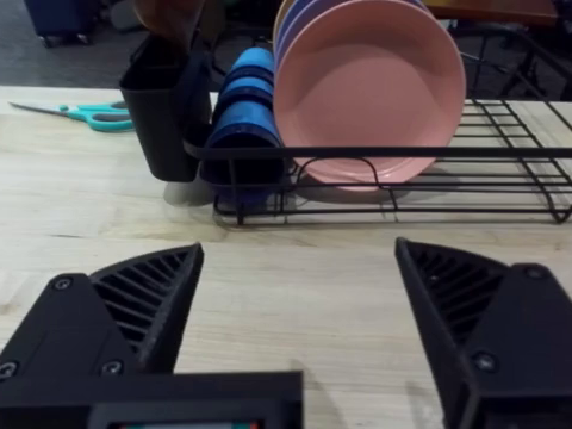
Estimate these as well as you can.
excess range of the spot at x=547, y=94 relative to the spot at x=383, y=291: 232.9 cm.
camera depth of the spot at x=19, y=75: 263.8 cm.
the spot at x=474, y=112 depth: 60.9 cm.
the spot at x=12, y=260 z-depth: 39.6 cm.
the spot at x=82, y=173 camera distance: 49.9 cm.
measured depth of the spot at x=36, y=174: 49.7 cm.
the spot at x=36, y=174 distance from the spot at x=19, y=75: 263.8 cm.
